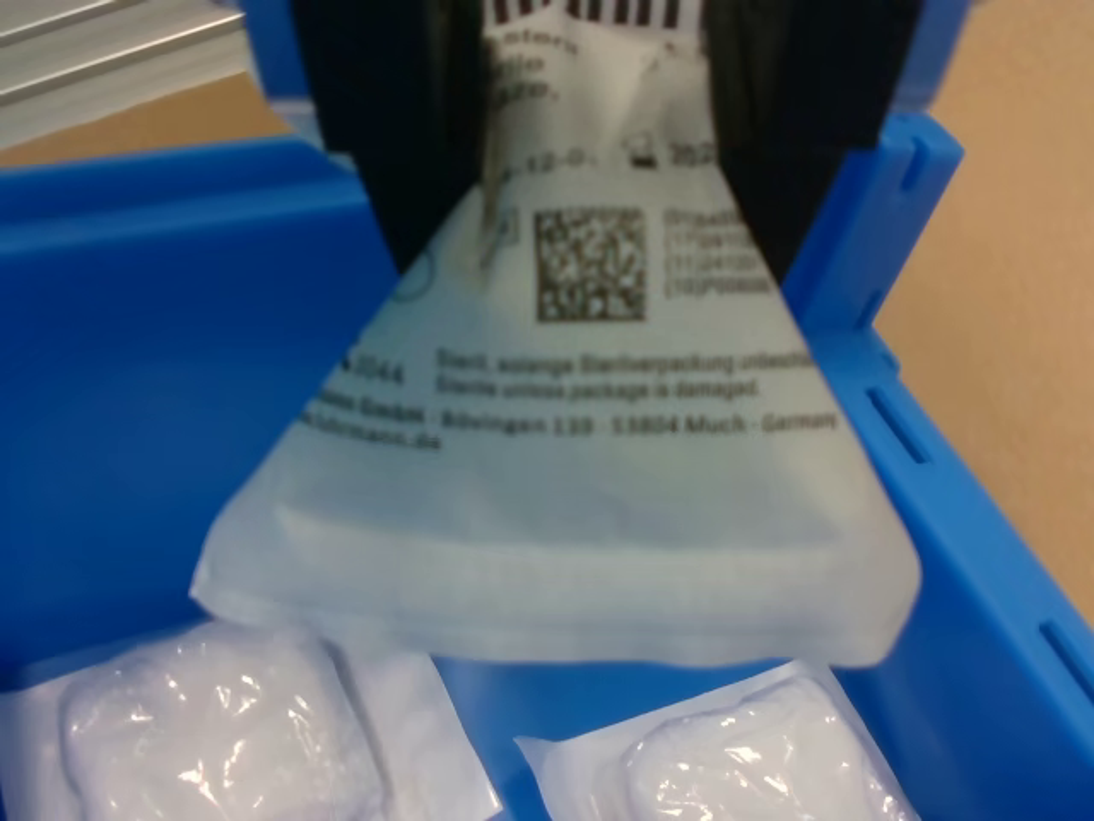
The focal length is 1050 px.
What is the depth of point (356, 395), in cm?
9.5
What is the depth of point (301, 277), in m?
0.18
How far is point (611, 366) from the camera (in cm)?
9.1
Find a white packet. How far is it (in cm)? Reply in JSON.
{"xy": [773, 744], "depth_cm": 21.7}
